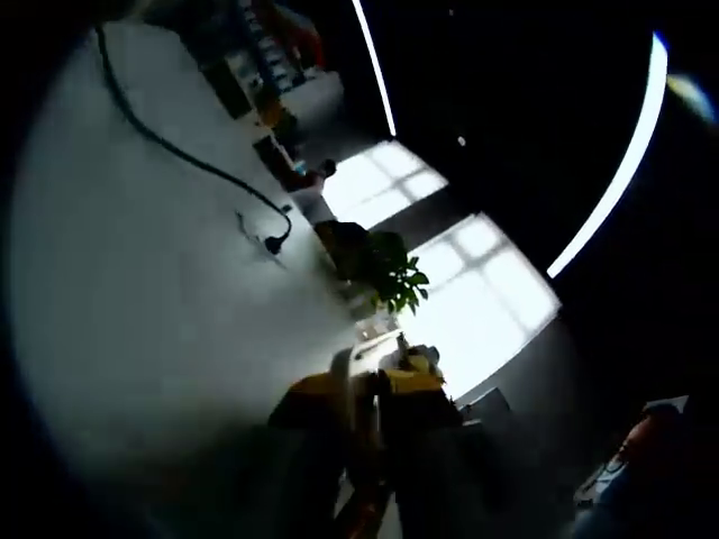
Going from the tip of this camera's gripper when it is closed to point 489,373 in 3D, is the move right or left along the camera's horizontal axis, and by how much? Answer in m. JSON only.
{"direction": "right", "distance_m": 1.340}

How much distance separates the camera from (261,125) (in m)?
1.978

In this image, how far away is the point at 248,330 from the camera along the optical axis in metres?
0.203

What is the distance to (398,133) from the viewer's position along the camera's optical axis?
3.772 m

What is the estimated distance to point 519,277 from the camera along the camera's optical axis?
2.413 m

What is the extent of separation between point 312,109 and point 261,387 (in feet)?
16.388

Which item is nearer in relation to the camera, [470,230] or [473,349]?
[473,349]

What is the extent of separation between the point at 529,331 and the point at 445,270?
129.4 centimetres

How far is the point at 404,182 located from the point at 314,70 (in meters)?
2.909

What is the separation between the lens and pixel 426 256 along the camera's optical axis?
2806 mm

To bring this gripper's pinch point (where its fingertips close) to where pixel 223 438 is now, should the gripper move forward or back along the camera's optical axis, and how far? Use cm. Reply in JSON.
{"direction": "back", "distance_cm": 3.2}

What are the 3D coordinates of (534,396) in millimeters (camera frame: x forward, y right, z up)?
(1770, 1848, -1435)

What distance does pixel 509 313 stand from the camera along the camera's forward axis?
7.510 ft

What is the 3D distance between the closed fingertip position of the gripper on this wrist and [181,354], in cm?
11.4

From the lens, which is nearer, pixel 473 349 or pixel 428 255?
pixel 473 349

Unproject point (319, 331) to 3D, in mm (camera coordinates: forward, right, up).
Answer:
(413, -84, -120)

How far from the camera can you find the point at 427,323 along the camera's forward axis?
97.78 inches

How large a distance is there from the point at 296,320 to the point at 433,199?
122.52 inches

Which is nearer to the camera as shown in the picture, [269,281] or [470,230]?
[269,281]

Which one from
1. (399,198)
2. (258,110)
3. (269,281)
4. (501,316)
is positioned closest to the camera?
(269,281)

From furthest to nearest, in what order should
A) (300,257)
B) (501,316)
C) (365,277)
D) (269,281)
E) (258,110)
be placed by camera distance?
(501,316)
(258,110)
(365,277)
(300,257)
(269,281)

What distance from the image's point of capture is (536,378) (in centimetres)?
185.4

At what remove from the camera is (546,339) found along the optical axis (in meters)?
2.010

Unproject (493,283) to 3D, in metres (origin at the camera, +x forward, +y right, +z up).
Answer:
(2.474, 1.513, -0.206)

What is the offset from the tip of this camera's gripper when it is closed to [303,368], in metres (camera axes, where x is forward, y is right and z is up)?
(0.139, -0.074, -0.076)

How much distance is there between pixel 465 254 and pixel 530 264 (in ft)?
2.971

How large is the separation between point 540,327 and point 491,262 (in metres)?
1.033
